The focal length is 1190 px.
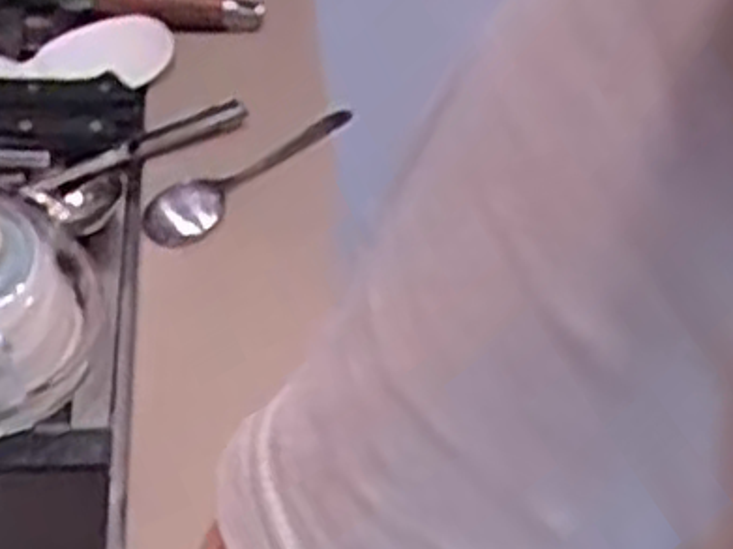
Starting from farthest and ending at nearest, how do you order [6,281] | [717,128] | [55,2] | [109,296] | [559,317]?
[55,2] → [109,296] → [6,281] → [559,317] → [717,128]

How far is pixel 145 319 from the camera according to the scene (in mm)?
652

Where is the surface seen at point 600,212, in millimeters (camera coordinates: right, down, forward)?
(35, -9, 179)

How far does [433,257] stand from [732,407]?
5.3 cm

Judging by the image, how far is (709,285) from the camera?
176 mm

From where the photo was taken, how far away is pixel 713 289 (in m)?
0.176

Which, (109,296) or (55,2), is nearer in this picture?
(109,296)

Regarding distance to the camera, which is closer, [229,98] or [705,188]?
[705,188]

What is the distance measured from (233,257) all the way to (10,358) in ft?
0.539

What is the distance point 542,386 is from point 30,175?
0.546 meters

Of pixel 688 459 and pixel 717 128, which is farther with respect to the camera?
pixel 688 459

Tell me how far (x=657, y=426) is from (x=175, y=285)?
19.72 inches

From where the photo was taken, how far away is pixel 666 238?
0.576 ft

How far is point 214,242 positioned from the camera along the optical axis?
69.1 cm

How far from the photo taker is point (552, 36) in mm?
189

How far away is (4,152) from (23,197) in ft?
0.104

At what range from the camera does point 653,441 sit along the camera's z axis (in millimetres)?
194

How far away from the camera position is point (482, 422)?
0.199 meters

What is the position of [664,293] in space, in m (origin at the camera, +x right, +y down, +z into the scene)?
(0.044, 0.003, 0.179)

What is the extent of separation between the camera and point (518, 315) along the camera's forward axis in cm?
19.1

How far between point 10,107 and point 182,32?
12.1 centimetres

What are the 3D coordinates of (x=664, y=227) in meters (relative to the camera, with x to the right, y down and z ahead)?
(0.043, -0.007, 0.175)

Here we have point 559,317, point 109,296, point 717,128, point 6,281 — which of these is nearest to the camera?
point 717,128
